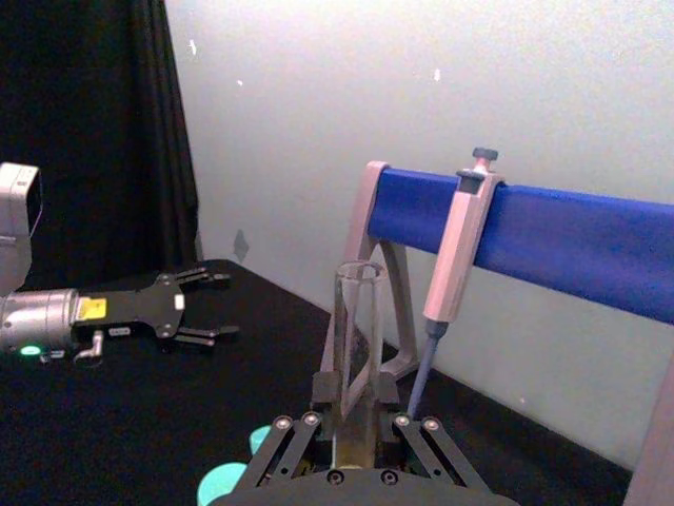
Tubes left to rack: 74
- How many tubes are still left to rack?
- There are 74 tubes left to rack.
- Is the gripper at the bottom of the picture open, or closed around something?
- Closed around something.
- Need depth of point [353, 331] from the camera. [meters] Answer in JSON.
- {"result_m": 0.131}
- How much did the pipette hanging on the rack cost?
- Can't tell from the photo.
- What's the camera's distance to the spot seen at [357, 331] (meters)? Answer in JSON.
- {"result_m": 0.130}
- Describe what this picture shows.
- A gripper holds a clear glass tube over a black surface, with a pipette hanging on a blue-barred rack to the right and another robot arm on the left.
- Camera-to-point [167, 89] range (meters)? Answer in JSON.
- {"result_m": 0.935}
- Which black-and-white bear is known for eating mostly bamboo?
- The giant panda eats mostly bamboo.
